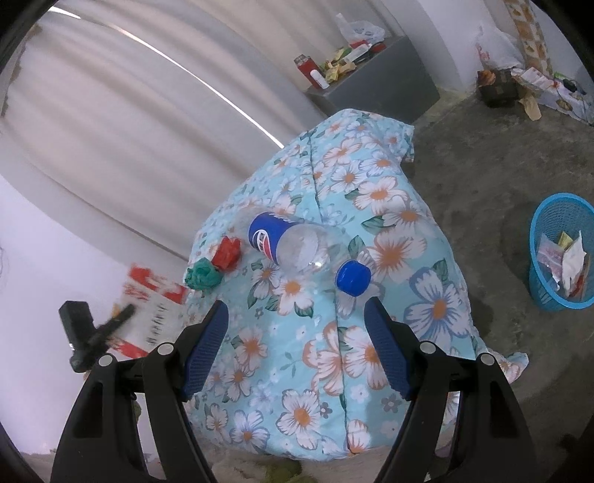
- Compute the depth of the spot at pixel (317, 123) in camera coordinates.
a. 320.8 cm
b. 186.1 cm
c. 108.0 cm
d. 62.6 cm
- c
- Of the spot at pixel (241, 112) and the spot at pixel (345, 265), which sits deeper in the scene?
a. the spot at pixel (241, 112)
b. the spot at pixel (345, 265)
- a
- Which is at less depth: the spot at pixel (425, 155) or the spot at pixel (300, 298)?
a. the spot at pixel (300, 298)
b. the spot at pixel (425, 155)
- a
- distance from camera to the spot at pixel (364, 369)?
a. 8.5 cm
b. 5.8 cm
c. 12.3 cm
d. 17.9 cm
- d
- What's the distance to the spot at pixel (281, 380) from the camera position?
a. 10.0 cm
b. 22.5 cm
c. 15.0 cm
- b
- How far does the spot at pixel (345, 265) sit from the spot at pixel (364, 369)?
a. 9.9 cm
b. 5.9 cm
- a
